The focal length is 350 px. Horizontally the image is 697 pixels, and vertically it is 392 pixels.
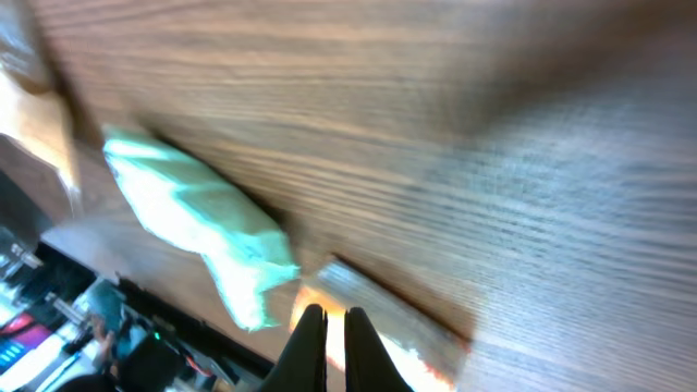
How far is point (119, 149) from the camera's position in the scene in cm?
16.9

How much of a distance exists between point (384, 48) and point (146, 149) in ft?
0.44

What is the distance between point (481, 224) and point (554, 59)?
5.4 cm

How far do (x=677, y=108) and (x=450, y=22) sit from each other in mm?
48

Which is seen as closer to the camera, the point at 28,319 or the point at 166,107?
the point at 166,107

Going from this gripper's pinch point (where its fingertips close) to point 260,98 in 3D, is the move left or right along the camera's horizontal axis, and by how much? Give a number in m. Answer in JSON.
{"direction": "left", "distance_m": 0.030}

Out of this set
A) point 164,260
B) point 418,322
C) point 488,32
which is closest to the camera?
point 488,32

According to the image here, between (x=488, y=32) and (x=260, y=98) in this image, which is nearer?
(x=488, y=32)

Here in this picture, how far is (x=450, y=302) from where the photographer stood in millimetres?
146

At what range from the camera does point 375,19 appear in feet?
0.29

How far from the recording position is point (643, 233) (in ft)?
0.28

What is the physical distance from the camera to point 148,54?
5.70 inches

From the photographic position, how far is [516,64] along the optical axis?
7.8 centimetres

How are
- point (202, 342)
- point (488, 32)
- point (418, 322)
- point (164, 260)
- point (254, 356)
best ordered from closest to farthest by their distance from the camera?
point (488, 32) → point (418, 322) → point (164, 260) → point (254, 356) → point (202, 342)

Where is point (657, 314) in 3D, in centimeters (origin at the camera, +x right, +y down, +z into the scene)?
(8.8, 3.4, 9.9)

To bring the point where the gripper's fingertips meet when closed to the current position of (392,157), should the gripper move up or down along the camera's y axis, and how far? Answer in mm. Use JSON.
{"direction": "up", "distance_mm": 47}

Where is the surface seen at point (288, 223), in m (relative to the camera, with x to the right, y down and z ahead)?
(-0.028, 0.014, 0.173)

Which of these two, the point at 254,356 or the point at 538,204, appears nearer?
the point at 538,204

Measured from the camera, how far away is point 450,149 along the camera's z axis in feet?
0.33

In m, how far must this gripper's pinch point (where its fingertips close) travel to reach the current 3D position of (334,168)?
0.06

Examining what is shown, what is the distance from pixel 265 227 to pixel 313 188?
0.03 m

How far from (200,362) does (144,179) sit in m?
0.34

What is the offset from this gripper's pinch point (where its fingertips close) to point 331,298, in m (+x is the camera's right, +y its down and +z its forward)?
(-0.006, 0.012, 0.063)

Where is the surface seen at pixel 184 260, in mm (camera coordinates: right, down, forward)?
(-139, 57, 304)

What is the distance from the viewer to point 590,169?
0.275ft

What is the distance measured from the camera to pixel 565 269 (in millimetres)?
106

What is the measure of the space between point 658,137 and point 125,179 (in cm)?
20.9
